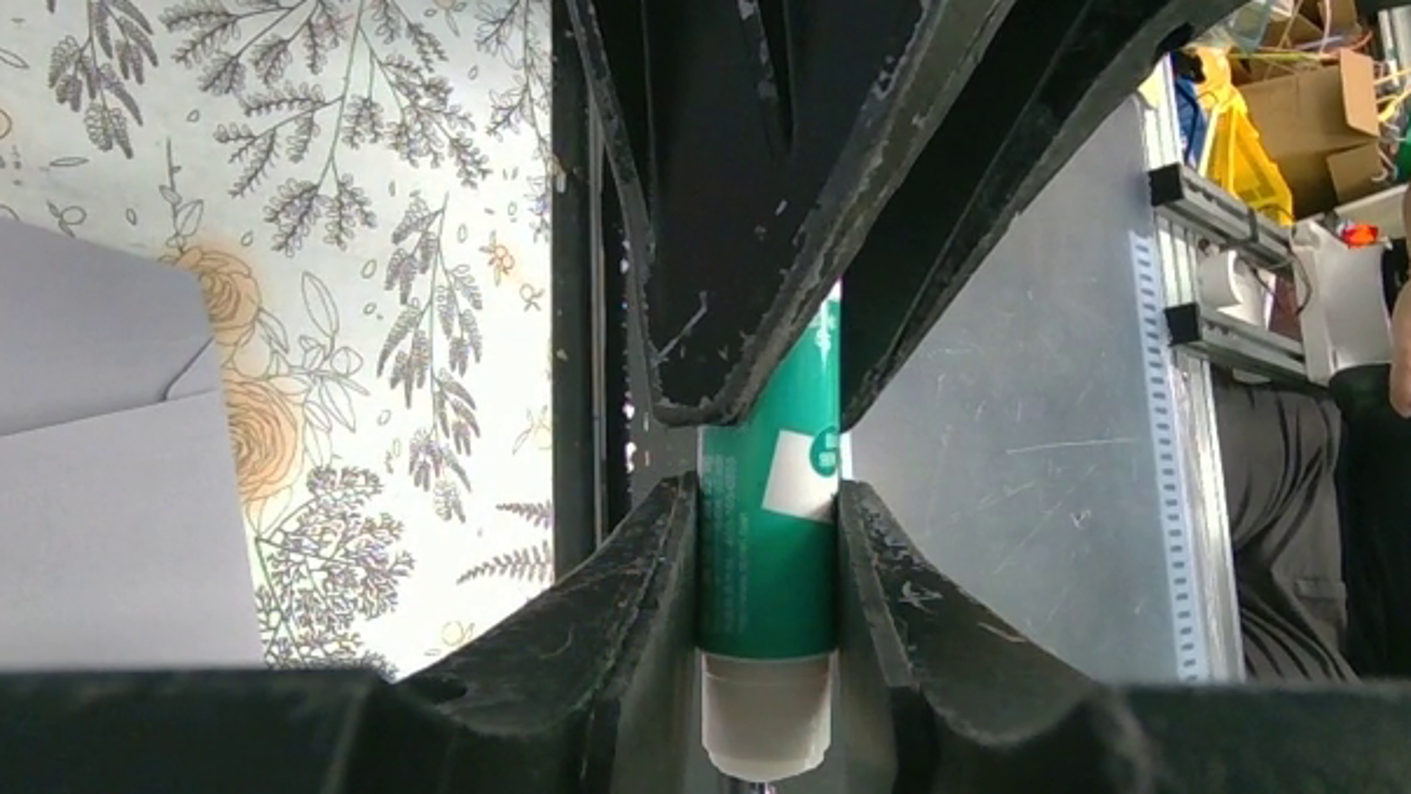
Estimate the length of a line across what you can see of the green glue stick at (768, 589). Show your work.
Physical size ≈ 5.4 cm
Endpoints: (768, 382), (768, 781)
Size in pixels = 781 - 382 = 399 px
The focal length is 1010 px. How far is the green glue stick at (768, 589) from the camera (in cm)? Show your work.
Depth = focal length · physical size / size in pixels = 1010 · 5.4 / 399 = 13.7 cm
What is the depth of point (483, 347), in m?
0.345
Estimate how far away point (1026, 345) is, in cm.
60.6
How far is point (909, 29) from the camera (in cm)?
11.4
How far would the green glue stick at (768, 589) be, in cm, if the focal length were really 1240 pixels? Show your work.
Depth = focal length · physical size / size in pixels = 1240 · 5.4 / 399 = 16.8 cm
